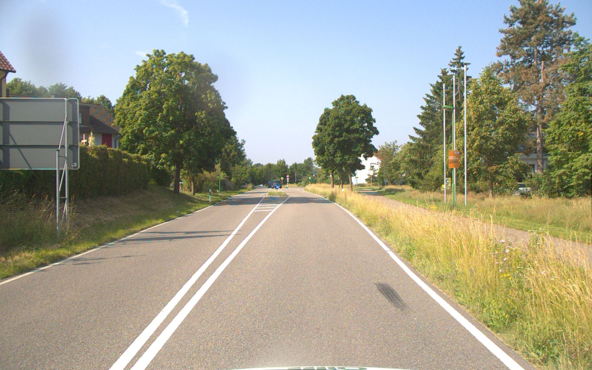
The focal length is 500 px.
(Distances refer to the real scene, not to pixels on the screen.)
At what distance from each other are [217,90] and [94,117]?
28064mm

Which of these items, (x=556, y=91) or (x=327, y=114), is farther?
(x=327, y=114)

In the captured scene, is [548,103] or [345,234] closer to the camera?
[345,234]

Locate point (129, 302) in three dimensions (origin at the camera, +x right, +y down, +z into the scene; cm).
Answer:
(-218, 146, 635)

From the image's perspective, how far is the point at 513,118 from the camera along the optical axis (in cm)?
3247

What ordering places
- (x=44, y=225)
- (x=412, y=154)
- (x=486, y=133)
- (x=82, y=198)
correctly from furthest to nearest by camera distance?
(x=412, y=154) > (x=486, y=133) > (x=82, y=198) > (x=44, y=225)

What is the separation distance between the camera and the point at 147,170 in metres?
31.9

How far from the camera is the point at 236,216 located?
22.0 meters

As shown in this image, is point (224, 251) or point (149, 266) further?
point (224, 251)

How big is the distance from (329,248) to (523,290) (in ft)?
20.3

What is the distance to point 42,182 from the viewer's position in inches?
681

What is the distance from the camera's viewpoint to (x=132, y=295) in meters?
6.70

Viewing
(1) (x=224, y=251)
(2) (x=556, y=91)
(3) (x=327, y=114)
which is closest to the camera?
(1) (x=224, y=251)

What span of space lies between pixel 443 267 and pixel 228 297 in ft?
12.6

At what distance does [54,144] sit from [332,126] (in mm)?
38589

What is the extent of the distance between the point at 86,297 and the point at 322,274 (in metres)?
3.59

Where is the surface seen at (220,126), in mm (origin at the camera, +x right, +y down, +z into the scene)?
(-6019, -3936, 37298)

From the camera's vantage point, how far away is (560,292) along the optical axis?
4539mm

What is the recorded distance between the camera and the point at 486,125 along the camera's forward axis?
35014 mm

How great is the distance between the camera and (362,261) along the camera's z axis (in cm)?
979

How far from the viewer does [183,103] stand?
123 ft

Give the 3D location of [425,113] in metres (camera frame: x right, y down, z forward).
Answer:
(15.88, -8.29, 63.50)

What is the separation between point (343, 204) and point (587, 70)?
16.1 m
